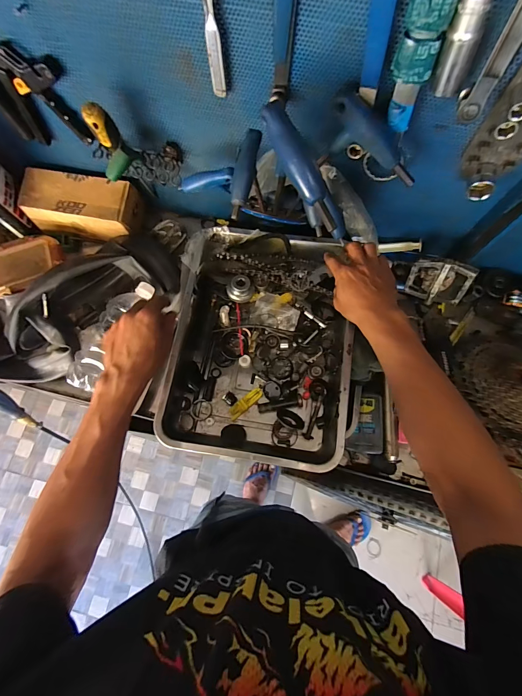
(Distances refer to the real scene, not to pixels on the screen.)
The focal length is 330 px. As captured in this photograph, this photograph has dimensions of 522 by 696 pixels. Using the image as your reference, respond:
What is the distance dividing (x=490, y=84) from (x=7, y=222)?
30.65 inches

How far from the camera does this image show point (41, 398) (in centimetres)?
140.2

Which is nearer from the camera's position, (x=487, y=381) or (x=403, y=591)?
(x=487, y=381)

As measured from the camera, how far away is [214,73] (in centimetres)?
39.7

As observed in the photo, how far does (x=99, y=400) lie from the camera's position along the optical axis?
0.40m

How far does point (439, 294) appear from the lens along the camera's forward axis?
609 mm

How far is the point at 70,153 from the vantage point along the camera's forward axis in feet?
1.97

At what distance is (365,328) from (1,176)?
0.71 metres

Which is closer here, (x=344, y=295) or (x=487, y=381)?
(x=344, y=295)

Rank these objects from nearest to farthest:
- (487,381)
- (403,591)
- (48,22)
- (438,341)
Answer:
(48,22)
(487,381)
(438,341)
(403,591)

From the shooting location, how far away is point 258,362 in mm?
563

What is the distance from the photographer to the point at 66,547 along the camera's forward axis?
0.35m

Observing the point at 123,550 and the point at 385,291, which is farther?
the point at 123,550

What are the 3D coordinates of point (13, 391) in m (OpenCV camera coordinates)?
(-1.069, 0.186, 1.406)

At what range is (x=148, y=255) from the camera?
2.093ft

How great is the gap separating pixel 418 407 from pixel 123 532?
51.93 inches

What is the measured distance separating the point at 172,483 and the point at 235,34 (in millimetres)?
1382

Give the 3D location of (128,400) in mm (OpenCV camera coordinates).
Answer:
(-162, 64, 400)

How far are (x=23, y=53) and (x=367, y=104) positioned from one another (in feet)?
1.49

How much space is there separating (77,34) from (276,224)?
0.36 m

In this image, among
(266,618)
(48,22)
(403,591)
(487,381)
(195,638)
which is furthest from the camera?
(403,591)

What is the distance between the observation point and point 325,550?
450mm

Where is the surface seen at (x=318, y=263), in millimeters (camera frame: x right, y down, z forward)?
(106, -156, 605)
